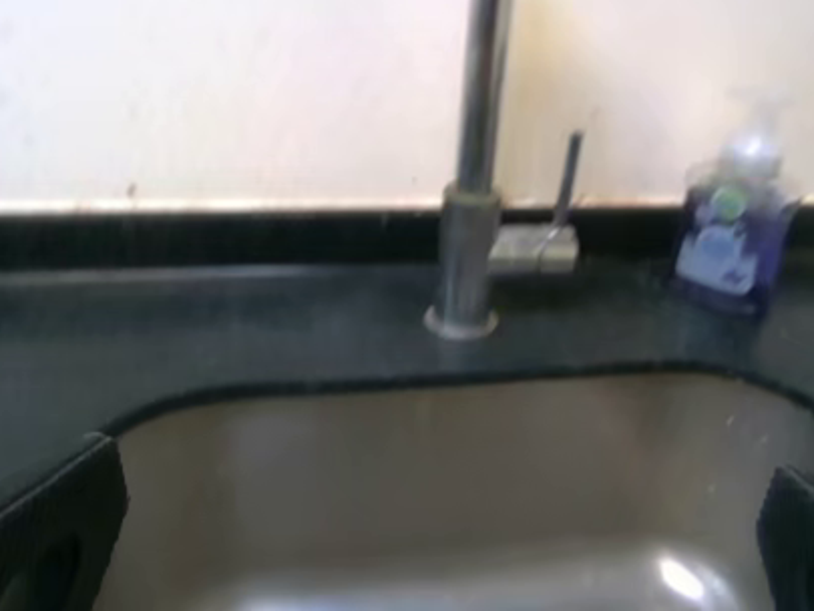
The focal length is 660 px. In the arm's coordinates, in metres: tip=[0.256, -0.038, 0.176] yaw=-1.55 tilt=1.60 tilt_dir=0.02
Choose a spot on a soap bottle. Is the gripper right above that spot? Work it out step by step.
Soap bottle: pixel (730, 210)
Where the gripper would land: below the picture
Gap right in the picture ≈ 0.192 m
Gap up in the picture ≈ 0.347 m
Picture right, in the arm's axes = (cos(yaw), sin(yaw)) = (cos(-1.55), sin(-1.55)) = (0.021, -1.000)
Picture up, in the arm's axes = (-sin(yaw), cos(yaw)) = (1.000, 0.021)
Move = gap right × picture right + gap up × picture up = 0.192 × (0.021, -1.000) + 0.347 × (1.000, 0.021) = (0.351, -0.185) m
Target = tip + move = (0.256, -0.038) + (0.351, -0.185) = (0.607, -0.223) m
Distance to move = √(0.351² + (-0.185)²) = 0.397 m
Lined up (within 0.02 m)? 0.397 ≥ 0.02, so no
